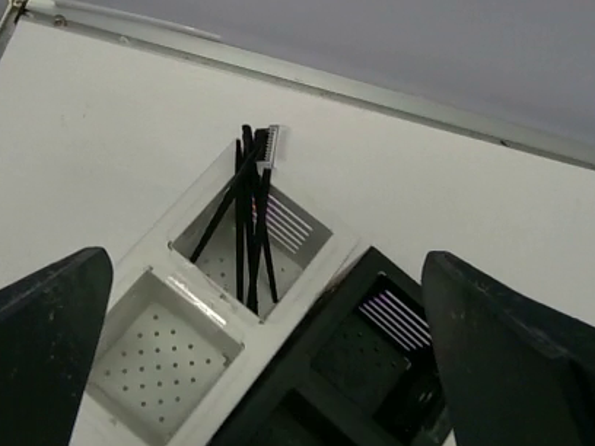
Q: If the left and right halves of the photo were swapped, would the part of the white box at <155, 274> end up in the left half?
a. yes b. no
A: b.
Q: Is the white box at <155, 274> more or less of a hazard to an arm working on the right side of the view than to one on the left?
a. more b. less
A: b.
